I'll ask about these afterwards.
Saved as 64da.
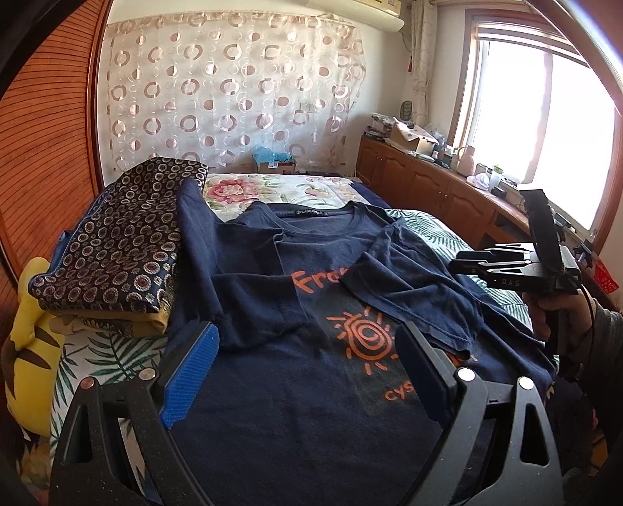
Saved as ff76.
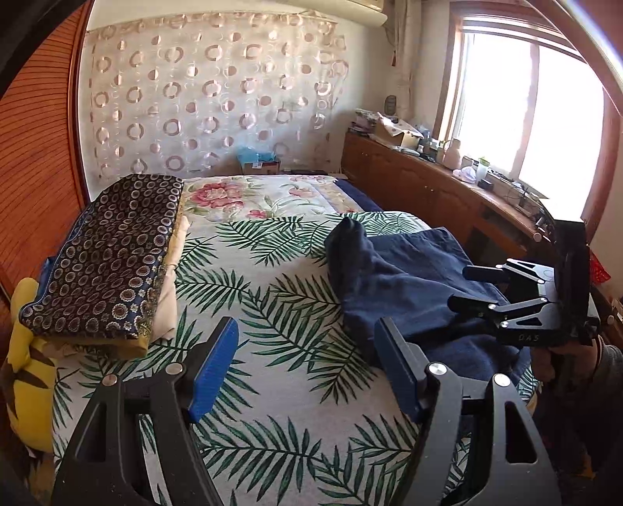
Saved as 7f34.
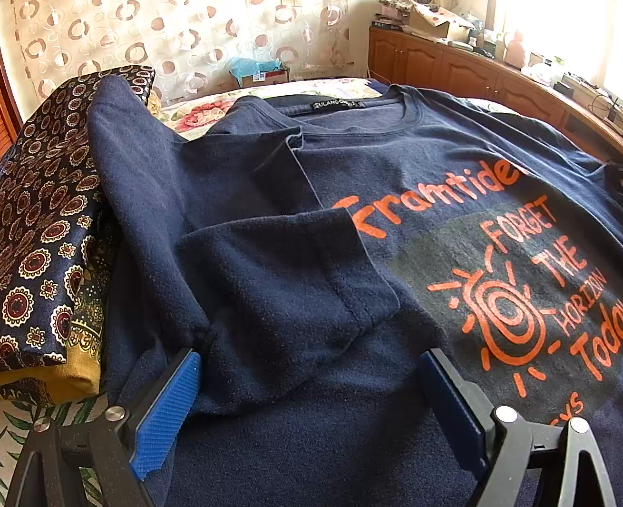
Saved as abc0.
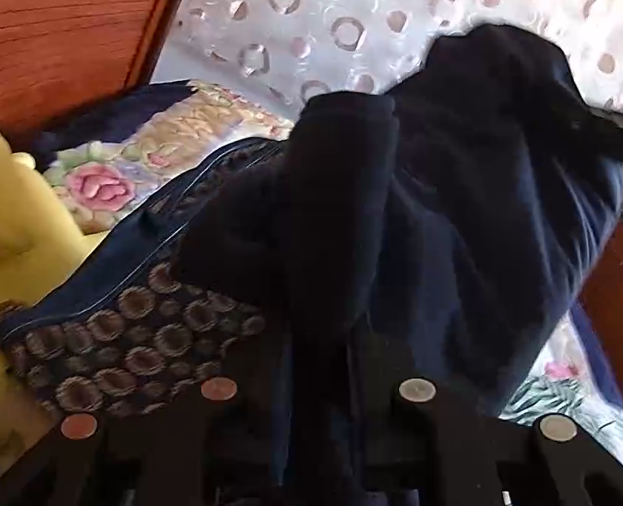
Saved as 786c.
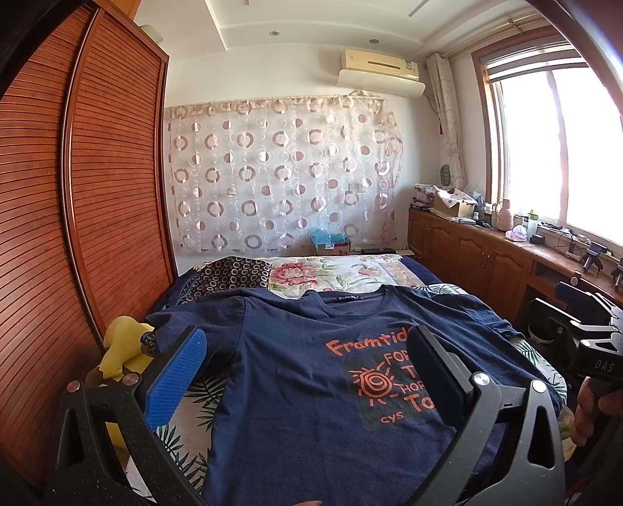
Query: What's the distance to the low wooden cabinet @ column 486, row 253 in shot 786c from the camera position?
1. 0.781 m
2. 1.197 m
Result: 2. 1.197 m
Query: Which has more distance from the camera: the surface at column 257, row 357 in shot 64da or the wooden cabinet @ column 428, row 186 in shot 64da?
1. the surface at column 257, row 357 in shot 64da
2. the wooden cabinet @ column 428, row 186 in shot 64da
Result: 2. the wooden cabinet @ column 428, row 186 in shot 64da
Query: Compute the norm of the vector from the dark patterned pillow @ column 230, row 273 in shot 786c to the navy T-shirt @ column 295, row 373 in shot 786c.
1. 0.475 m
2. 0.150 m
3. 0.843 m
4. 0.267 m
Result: 4. 0.267 m
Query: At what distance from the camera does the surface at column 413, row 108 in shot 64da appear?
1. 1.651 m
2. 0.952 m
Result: 1. 1.651 m
